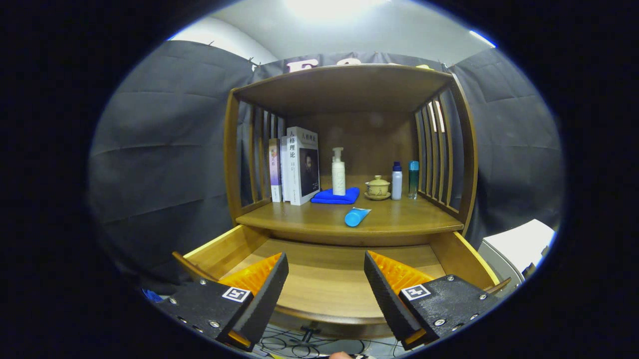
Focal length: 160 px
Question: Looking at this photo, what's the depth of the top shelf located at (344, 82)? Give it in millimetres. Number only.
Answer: 320

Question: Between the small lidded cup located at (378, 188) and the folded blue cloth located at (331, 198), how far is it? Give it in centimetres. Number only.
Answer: 15.0

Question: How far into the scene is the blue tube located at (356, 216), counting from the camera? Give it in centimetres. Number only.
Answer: 30.6

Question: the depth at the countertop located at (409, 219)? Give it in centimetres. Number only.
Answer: 31.9

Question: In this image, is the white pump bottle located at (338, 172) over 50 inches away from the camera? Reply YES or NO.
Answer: NO

